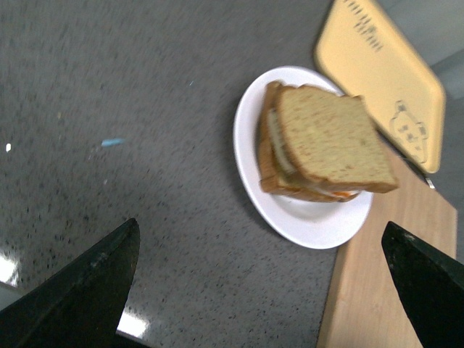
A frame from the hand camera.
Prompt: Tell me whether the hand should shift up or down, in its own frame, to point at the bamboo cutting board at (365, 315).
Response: down

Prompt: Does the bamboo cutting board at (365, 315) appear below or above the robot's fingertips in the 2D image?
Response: below

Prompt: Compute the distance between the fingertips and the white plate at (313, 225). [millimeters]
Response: 212

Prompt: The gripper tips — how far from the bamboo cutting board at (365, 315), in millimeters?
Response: 293

